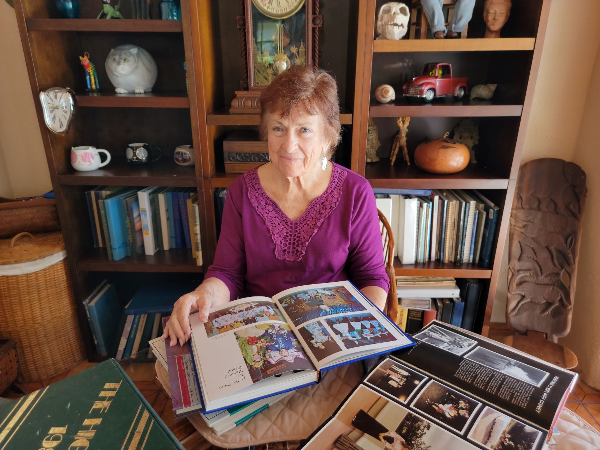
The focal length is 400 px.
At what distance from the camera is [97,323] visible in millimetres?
1887

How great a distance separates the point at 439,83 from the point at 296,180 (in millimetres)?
738

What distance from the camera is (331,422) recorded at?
28.1 inches

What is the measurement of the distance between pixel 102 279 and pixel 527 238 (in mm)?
2049

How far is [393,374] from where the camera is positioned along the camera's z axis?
81cm

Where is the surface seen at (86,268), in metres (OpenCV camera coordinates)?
(-0.96, 0.20, 1.79)

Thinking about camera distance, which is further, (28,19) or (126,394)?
(28,19)

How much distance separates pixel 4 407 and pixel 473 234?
1650mm

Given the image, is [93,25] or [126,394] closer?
[126,394]

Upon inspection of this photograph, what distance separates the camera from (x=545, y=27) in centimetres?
137

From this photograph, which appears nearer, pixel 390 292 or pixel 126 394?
pixel 126 394

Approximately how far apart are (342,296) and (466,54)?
1.33 meters

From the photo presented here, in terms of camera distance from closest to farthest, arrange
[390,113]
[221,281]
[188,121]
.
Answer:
[221,281]
[390,113]
[188,121]

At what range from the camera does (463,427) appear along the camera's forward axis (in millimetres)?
683

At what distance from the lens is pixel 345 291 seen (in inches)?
40.9

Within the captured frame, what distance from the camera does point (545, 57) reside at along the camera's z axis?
68.7 inches

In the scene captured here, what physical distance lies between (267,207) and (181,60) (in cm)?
95

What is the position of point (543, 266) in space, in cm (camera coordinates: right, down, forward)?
(108, 19, 176)

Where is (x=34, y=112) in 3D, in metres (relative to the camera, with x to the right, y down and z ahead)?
(-1.27, -0.54, 1.90)

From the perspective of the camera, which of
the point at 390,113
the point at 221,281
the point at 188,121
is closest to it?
the point at 221,281

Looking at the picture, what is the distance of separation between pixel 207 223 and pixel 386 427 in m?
1.18

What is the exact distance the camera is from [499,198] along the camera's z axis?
1654 millimetres

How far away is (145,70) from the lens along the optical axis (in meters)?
1.65
